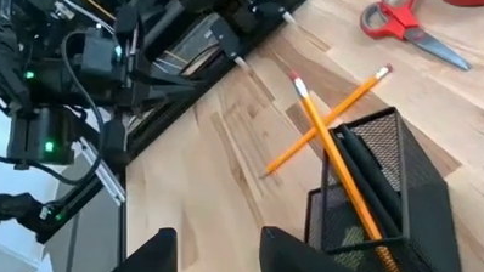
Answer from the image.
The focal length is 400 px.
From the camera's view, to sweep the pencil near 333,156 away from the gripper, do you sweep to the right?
yes
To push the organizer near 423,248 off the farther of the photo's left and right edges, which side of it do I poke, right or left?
right
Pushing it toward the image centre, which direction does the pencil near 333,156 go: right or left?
left
